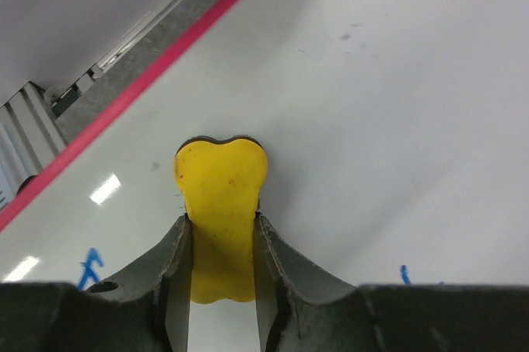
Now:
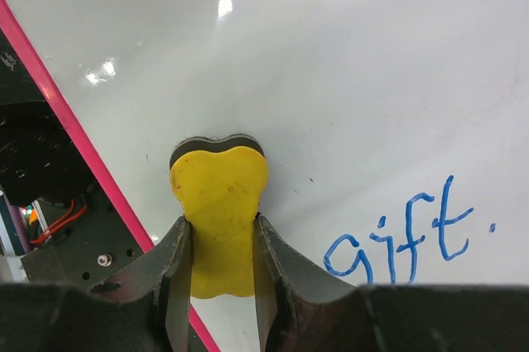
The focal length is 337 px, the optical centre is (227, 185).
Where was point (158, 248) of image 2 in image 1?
on the gripper
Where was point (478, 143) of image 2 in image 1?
[392, 243]
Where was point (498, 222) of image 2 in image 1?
hidden
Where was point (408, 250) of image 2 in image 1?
hidden
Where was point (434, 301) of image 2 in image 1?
on the gripper
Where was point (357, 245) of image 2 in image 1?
hidden
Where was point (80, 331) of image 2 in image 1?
on the gripper
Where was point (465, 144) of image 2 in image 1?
[379, 247]
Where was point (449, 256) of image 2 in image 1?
hidden
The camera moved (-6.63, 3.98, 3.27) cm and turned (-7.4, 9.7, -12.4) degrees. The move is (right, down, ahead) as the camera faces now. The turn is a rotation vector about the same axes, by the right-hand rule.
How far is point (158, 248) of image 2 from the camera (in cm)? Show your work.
In image 1: it moves with the camera, so can't triangulate
Depth ≈ 10.3 cm
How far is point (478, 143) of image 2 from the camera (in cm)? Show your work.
In image 1: (392, 243)
Lens distortion: small
Corrected for the turn = (392, 243) rotated by (7.4, -9.7, 12.4) degrees = (314, 222)
Shift in x = 314 − 478 = -164 px
Pixels from centre = 314 − 227 = 87 px
Depth = (focal length × move right − pixels from centre × move ahead) ÷ shift = (337 × (-6.63) − 87 × 3.27) ÷ (-164) = (-2234.31 − 284.49) ÷ (-164) = -2518.8 ÷ (-164) = 15.4 cm
